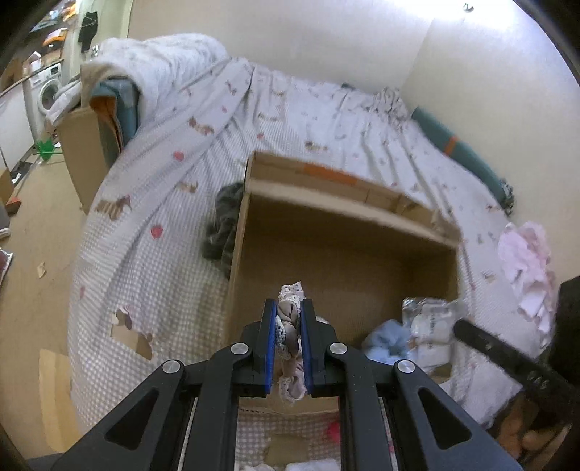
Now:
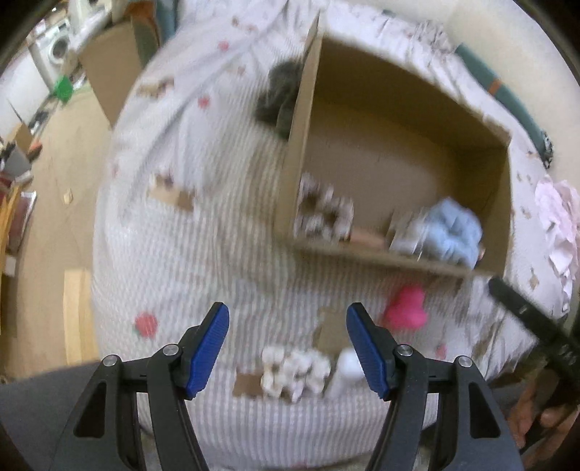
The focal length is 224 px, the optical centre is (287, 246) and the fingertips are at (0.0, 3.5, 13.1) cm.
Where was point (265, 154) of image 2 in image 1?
[212, 296]
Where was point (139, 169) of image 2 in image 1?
[102, 301]
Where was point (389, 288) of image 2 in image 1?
[328, 418]
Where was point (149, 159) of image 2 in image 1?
[110, 292]
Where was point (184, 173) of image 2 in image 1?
[141, 313]
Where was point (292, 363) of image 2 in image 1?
out of view
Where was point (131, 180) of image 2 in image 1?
[96, 310]
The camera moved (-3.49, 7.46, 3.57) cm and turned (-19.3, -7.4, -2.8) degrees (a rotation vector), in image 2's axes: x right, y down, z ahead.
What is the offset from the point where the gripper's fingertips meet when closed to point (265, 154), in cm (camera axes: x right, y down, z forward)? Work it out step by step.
Same point in image 1: (212, 296)
Lens distortion: too large to triangulate
Estimated depth ≈ 24.6 cm
Right of the camera ≈ -2.5 cm
Down from the camera ≈ -10.8 cm
From the fingertips = (right, down, depth) - fingertips = (-2.5, -10.8, 24.6) - (0.0, 3.5, 13.1) = (-2.5, -14.3, 11.5) cm
If I closed now, would that point be between the fingertips? no
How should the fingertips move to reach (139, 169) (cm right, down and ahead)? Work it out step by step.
Same point in image 1: (102, 301)
Lens distortion: too large to triangulate
Estimated depth ≈ 21.0 cm
Right of the camera ≈ -17.4 cm
Down from the camera ≈ -9.1 cm
From the fingertips = (right, down, depth) - fingertips = (-17.4, -9.1, 21.0) - (0.0, 3.5, 13.1) = (-17.4, -12.6, 7.9) cm
If I closed now, would that point be between the fingertips? no
